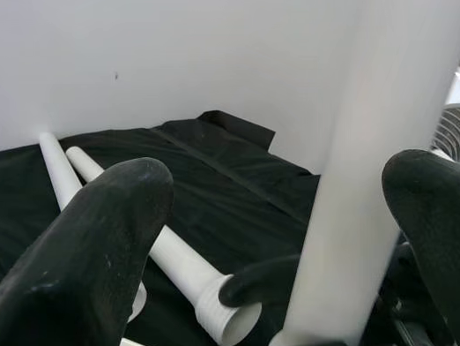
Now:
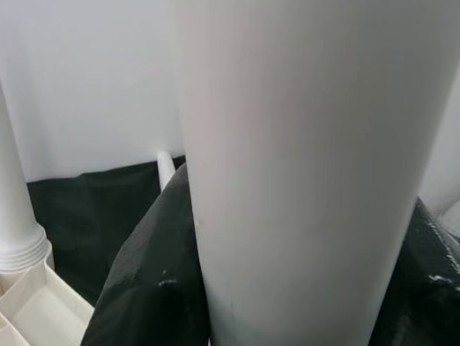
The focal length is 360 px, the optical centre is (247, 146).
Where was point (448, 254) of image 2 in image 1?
on the gripper
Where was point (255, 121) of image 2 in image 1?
out of view
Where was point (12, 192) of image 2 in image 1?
out of view
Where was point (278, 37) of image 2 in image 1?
out of view
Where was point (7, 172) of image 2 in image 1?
out of view
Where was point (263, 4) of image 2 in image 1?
out of view
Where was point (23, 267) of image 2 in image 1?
out of view
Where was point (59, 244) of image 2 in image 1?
out of view
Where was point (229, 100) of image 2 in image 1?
out of view
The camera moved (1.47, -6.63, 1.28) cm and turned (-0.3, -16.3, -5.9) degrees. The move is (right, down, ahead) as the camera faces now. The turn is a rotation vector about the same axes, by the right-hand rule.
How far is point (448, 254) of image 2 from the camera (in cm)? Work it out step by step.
Match in image 1: it moves with the camera, so can't triangulate
Estimated depth ≈ 6.1 cm
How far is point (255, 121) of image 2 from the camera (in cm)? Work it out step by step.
Match in image 1: out of view, so can't triangulate
Estimated depth ≈ 5.6 cm
